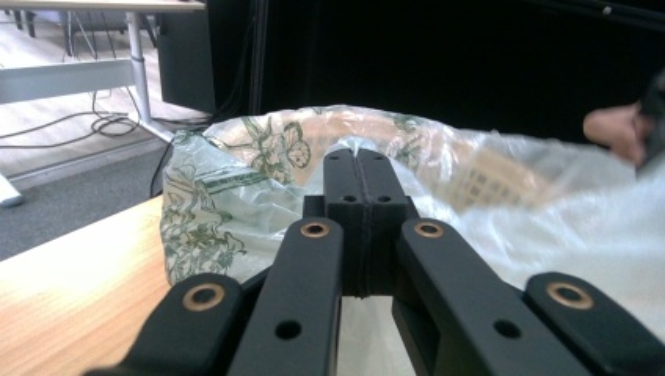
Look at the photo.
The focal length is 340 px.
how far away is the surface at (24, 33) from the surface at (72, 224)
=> Going straight from the surface at (72, 224) to the surface at (24, 33) covers 2.86 metres.
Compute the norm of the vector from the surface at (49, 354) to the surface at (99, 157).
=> The surface at (99, 157) lies at a distance from the surface at (49, 354) of about 1.68 metres.
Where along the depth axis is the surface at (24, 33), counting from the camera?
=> The camera is separated from the surface at (24, 33) by 3.02 metres.
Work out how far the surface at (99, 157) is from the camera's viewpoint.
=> The surface at (99, 157) appears at a camera distance of 1.71 metres.
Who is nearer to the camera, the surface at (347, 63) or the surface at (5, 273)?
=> Measured from the camera, the closer of the surface at (347, 63) and the surface at (5, 273) is the surface at (5, 273).
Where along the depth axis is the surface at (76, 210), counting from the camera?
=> In this image, the depth of the surface at (76, 210) is roughly 1.38 metres.
